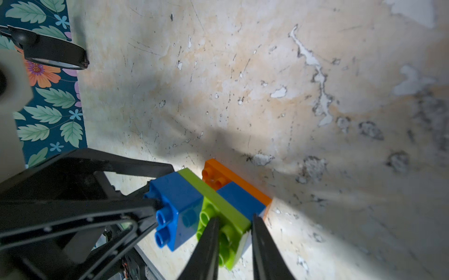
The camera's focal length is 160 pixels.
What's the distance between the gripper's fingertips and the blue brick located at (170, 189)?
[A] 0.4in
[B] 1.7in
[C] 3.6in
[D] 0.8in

B

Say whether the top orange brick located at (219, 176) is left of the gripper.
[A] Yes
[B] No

A

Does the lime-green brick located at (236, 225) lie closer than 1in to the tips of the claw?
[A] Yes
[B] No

A

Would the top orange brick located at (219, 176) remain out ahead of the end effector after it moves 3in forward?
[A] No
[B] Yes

A

